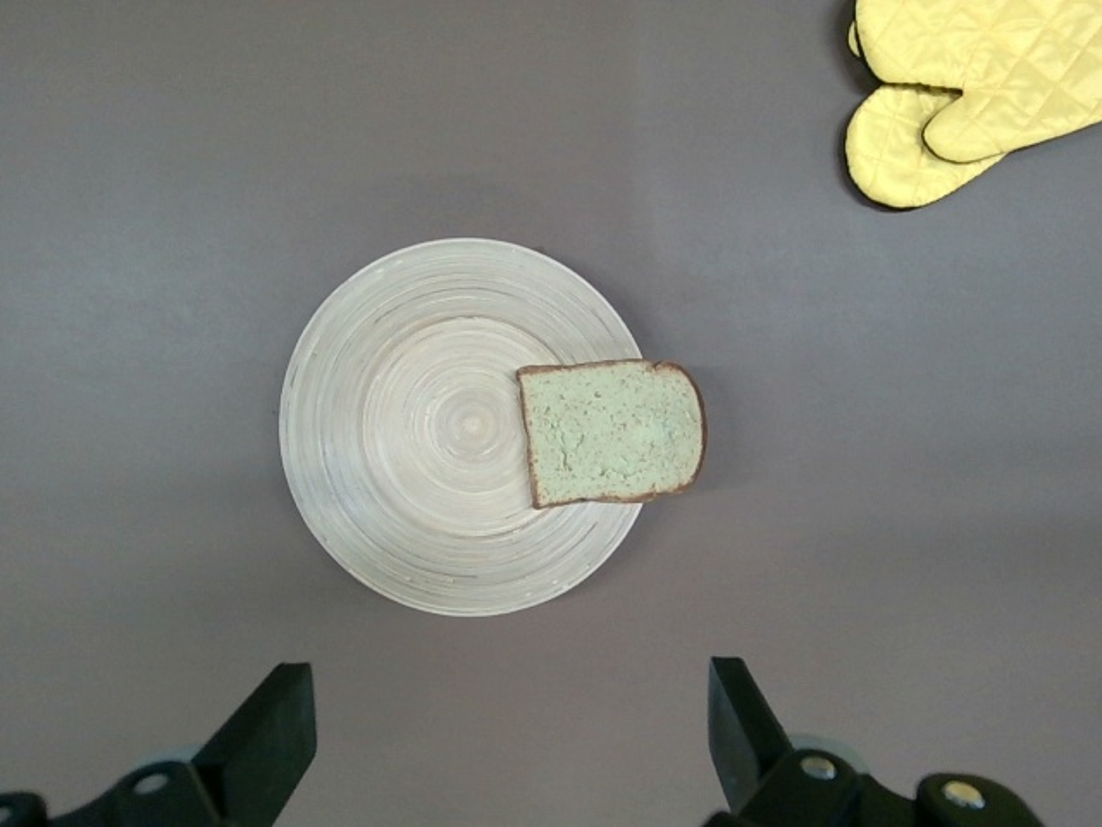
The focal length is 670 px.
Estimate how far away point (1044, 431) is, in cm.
55.8
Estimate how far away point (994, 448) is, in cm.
56.1
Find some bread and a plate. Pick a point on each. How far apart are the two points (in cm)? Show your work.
Bread: at (617, 431), depth ≈ 51.6 cm
Plate: at (400, 405), depth ≈ 55.8 cm
Gap in the image plane ≈ 17.9 cm
Depth gap = 55.8 − 51.6 = 4.2 cm
Distance = √(gap in the image plane² + depth gap²) = √(17.9² + 4.2²) = 18.4 cm
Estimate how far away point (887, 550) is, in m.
0.572
